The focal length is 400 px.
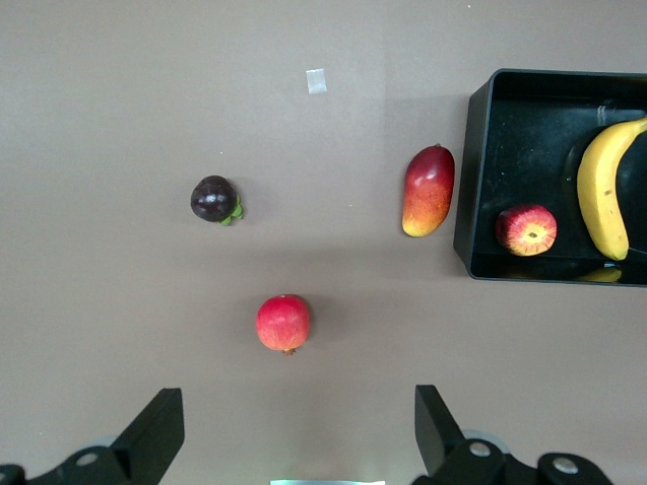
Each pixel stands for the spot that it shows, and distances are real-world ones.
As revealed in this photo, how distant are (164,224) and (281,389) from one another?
1.029 feet

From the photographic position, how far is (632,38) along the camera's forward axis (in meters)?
0.50

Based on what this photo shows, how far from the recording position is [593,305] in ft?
1.90

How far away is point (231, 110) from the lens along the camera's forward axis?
538mm

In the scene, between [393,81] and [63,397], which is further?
[63,397]

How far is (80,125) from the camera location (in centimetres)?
55.0

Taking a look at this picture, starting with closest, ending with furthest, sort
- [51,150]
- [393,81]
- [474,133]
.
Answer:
[474,133]
[393,81]
[51,150]

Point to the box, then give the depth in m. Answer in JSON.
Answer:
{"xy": [568, 76], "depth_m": 0.428}

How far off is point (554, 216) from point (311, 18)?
0.43m

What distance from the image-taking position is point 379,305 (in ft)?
1.93

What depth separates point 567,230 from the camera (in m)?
0.56

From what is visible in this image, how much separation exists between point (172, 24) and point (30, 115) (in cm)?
23.8

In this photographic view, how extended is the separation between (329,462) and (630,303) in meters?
0.53

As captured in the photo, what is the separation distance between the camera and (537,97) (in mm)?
523

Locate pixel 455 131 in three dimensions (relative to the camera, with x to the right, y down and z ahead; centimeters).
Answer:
(18.0, -15.1, 53.5)

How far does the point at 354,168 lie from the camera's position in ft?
1.80

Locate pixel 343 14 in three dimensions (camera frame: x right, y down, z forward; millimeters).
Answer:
(26, -294, 507)

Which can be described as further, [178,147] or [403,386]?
[403,386]
